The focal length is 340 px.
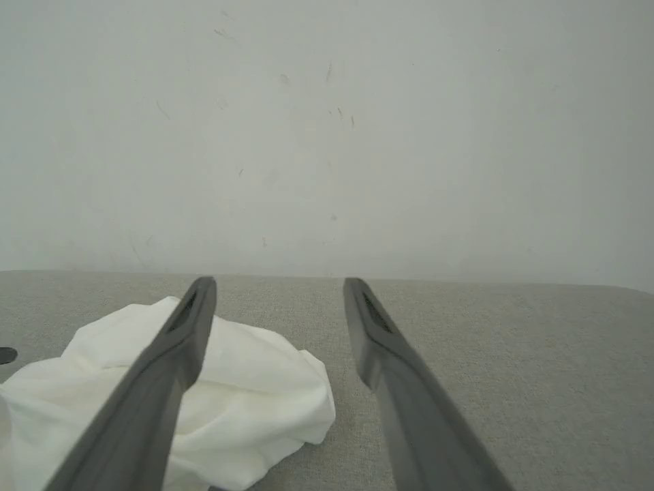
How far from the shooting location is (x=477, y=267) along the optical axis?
2.040ft

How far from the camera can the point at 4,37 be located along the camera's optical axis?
0.452 meters

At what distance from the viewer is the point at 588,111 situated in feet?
1.645

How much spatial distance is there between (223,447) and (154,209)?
517 mm

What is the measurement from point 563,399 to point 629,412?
0.156 ft

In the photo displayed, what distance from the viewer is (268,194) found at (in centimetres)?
56.5

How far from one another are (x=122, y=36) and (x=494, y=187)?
614mm

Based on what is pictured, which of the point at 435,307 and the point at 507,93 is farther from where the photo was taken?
the point at 507,93

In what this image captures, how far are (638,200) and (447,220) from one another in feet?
0.935

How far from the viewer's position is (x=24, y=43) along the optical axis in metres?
0.457

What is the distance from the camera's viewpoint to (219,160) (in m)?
0.540

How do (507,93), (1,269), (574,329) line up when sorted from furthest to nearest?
(1,269) > (507,93) > (574,329)

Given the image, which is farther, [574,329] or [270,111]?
[270,111]

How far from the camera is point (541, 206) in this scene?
568mm

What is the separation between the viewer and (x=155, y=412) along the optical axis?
64mm

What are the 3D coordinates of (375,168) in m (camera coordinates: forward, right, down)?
(0.543, 0.074, -0.121)

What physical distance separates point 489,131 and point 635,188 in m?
0.249

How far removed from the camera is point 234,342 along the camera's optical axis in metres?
0.206

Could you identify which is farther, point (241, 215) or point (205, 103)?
point (241, 215)

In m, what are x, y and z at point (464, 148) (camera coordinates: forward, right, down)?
(0.527, 0.204, -0.145)

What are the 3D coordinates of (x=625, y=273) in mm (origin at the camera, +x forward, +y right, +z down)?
(618, 505, 47)

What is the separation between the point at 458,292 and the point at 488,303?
36mm

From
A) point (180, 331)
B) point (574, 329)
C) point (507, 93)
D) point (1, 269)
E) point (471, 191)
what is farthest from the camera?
point (1, 269)
